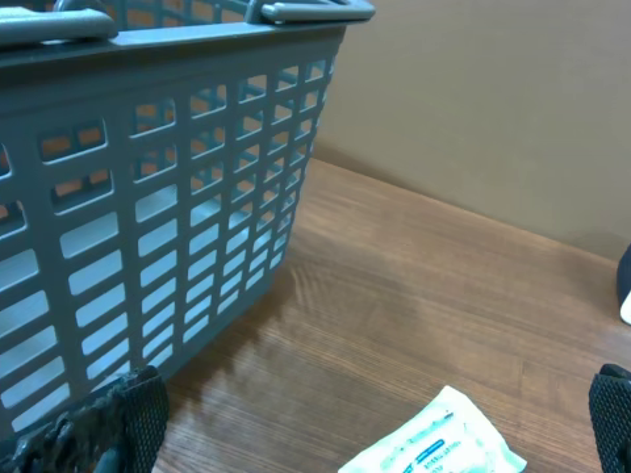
From the wrist cam's point of view, where is the basket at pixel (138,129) relative to the gripper's aim, horizontally and vertically? Report lengths in millimetres.
left by 111, up by 31
How far forward of the tool tip is the basket, along the tool axis? Report lengths in millimetres. Leave out the unit.
126
